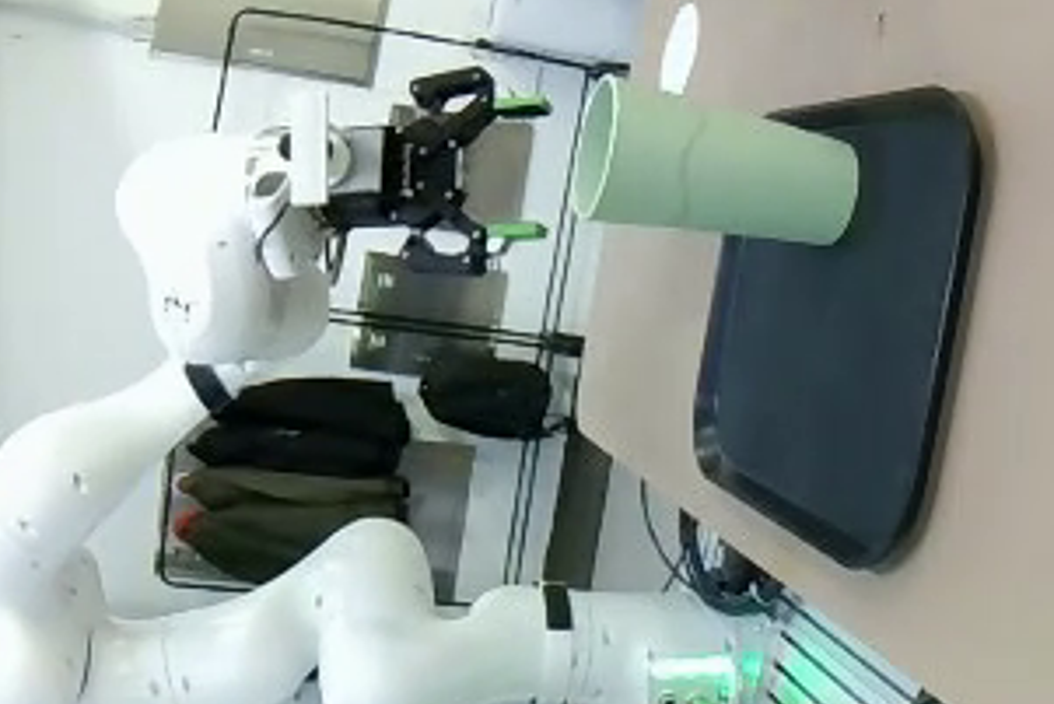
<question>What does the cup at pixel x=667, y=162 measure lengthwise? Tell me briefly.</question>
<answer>I make the cup at pixel x=667, y=162 about 167 millimetres.</answer>
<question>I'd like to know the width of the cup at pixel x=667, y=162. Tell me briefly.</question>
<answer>72 millimetres wide.</answer>
